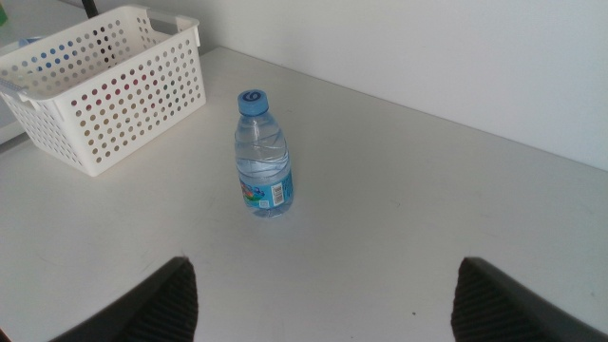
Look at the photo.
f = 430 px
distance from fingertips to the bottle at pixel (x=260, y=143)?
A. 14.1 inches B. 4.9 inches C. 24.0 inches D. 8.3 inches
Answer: A
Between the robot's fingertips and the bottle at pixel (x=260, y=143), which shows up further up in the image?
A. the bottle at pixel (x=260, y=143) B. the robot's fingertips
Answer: A
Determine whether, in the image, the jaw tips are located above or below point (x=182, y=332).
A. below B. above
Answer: B
